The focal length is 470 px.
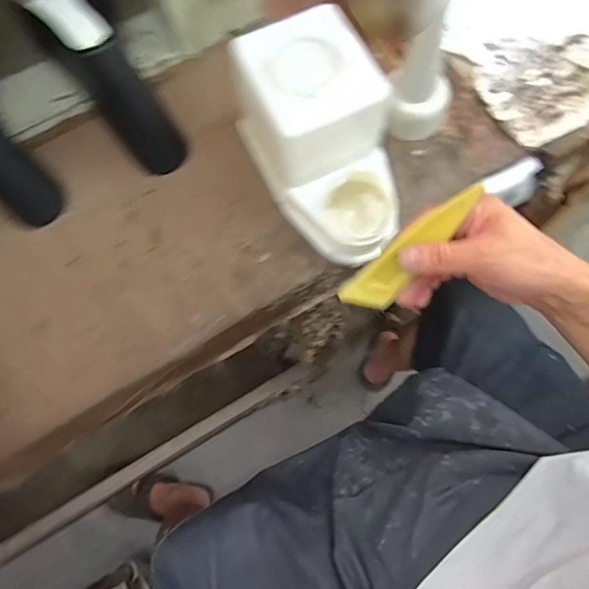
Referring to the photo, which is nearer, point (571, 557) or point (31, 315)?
point (571, 557)

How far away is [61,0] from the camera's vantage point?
44.2cm

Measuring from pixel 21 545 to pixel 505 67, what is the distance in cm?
109.9

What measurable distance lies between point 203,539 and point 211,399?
1.659 feet

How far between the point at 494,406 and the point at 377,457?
0.175 meters

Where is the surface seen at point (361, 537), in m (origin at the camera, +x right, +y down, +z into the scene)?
(0.075, 0.271, 0.516)

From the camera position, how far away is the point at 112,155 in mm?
508

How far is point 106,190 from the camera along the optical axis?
0.495 meters

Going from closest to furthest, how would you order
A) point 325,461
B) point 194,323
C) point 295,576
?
point 194,323 → point 295,576 → point 325,461

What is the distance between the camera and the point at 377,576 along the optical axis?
0.489 metres

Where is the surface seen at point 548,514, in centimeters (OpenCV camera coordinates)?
(18.1, 15.7, 33.0)

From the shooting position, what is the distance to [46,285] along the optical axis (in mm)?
462

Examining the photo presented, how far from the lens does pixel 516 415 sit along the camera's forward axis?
1.785 feet

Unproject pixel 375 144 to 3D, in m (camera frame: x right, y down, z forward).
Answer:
(0.078, -0.144, 0.459)

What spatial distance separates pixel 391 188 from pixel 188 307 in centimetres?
22.4

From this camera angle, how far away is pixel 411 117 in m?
0.494

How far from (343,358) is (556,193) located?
629 millimetres

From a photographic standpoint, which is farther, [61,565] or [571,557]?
[61,565]

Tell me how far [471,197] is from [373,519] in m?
0.378

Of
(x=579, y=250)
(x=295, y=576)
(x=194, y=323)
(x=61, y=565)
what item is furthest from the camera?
(x=579, y=250)

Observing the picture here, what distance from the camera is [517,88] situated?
51.0 cm

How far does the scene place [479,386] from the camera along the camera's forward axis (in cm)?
59.5
